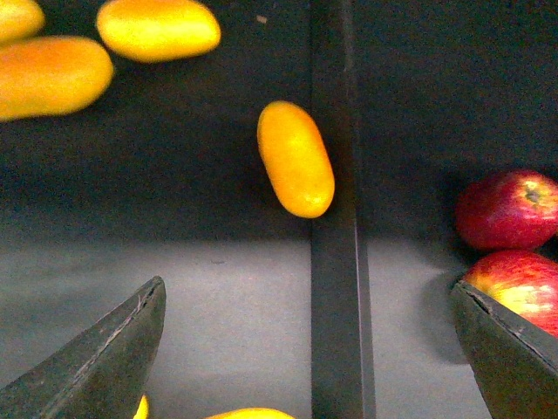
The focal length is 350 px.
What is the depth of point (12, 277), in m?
0.277
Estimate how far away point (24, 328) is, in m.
0.263
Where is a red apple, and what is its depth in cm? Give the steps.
Position in the image: (506, 209)
Edge pixels: (505, 172), (508, 247)
Span in the image = sqrt((508 - 505)^2 + (247 - 172)^2) = 75 px
Actual span ≈ 6.5 cm
Distance from the camera = focal length * actual span / span in the image = 350 * 6.5 / 75 = 30.3 cm
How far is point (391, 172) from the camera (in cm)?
35.5
